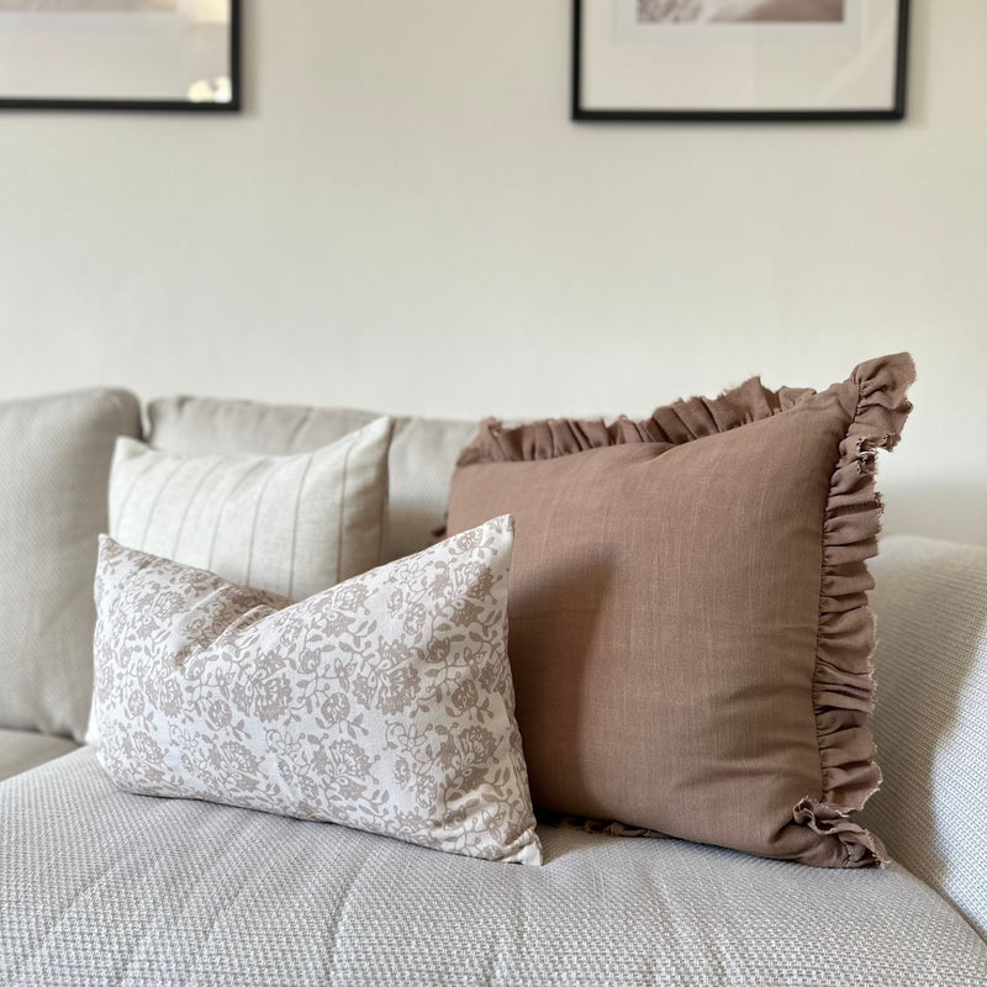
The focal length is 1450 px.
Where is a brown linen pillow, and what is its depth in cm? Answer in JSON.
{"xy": [701, 610], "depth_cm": 158.1}
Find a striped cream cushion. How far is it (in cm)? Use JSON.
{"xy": [258, 511], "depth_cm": 190.6}
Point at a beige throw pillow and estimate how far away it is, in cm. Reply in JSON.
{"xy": [325, 695], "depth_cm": 154.4}
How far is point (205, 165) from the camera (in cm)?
246.9
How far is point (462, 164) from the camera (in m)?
2.426
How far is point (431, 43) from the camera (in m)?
2.410
